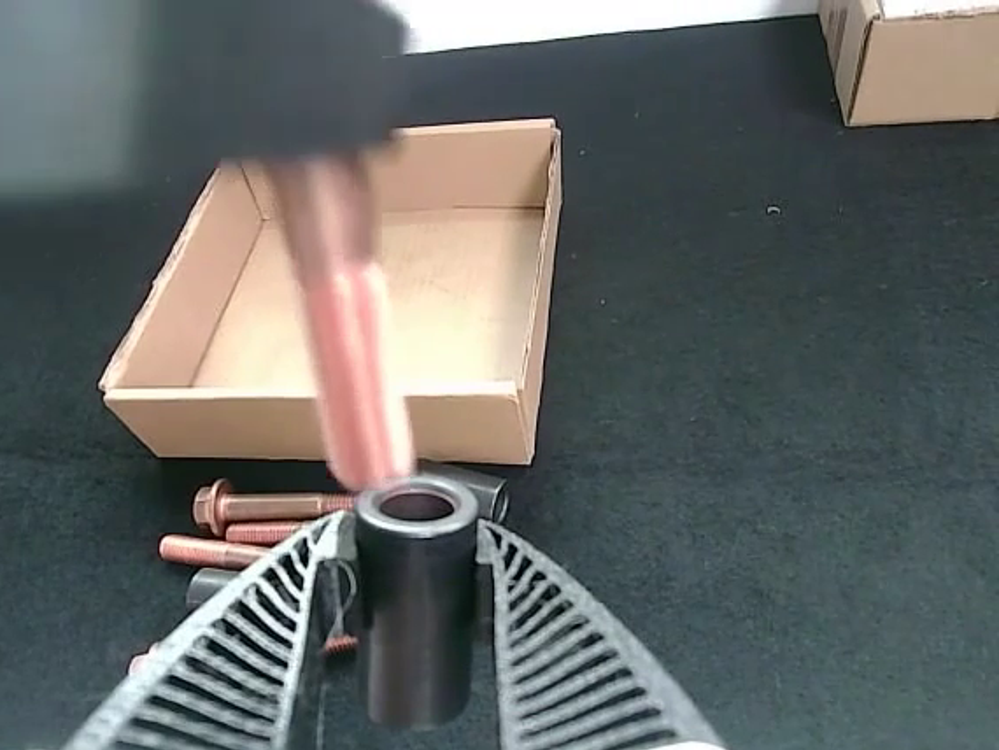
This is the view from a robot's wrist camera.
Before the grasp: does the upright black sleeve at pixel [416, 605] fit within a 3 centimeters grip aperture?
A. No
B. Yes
B. Yes
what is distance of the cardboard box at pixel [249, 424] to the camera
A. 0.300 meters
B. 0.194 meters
A. 0.300 meters
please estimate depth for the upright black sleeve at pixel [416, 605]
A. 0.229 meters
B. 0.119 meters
B. 0.119 meters
